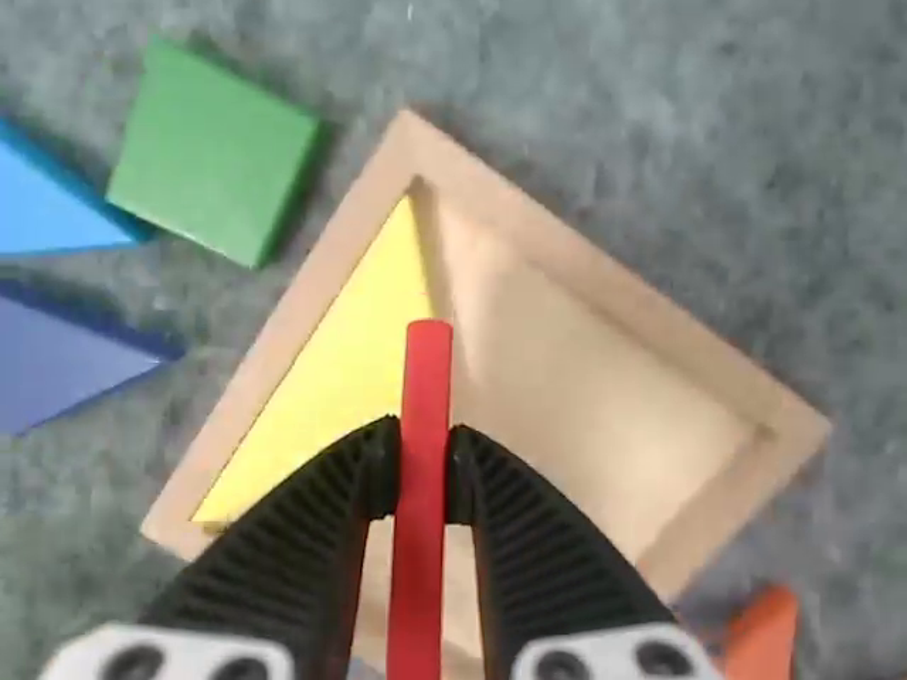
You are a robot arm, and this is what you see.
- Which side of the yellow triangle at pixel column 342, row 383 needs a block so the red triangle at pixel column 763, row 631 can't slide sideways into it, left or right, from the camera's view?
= right
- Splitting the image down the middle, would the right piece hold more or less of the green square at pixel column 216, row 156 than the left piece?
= less
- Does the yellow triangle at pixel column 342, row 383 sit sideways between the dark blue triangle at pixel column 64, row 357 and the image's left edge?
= no
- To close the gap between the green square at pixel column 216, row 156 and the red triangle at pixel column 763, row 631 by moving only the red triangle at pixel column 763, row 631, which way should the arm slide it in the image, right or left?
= left
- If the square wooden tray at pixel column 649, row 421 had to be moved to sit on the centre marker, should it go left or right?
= left
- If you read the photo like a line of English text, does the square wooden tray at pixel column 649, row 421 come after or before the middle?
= after
